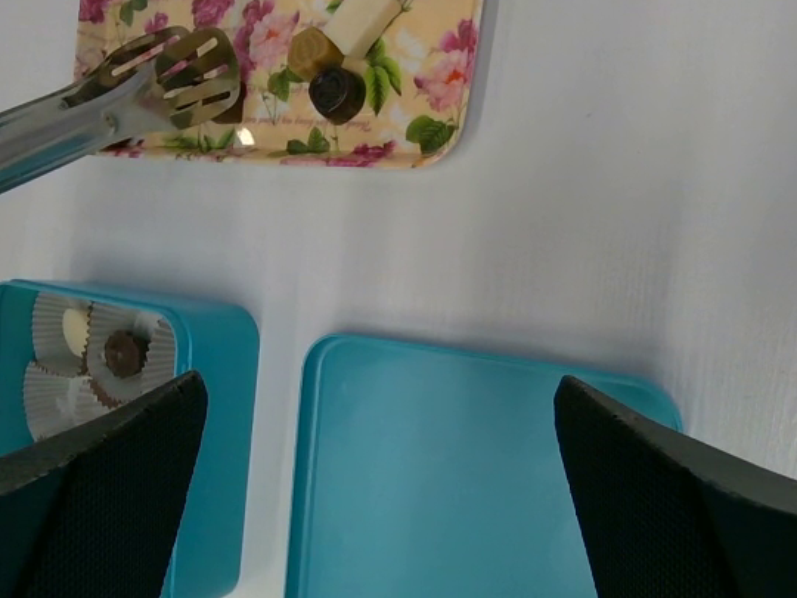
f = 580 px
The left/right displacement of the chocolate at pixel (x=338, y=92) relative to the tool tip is 2.3 cm to the left.
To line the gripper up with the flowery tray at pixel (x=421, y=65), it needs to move 1.8 cm to the right.
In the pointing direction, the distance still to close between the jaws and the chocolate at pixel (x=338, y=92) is 19.1 cm.
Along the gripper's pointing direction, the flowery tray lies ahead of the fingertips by 19.5 cm.
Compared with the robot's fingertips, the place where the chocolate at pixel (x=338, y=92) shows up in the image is higher.
